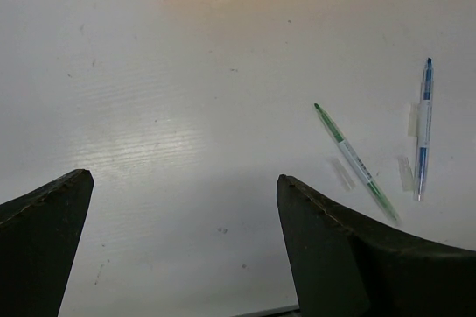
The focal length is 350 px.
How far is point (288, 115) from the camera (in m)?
0.35
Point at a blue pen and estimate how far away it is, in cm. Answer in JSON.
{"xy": [426, 99], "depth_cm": 34.5}
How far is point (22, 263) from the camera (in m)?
0.09
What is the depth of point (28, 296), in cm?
9.7
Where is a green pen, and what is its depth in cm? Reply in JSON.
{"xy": [345, 146], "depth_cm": 34.0}
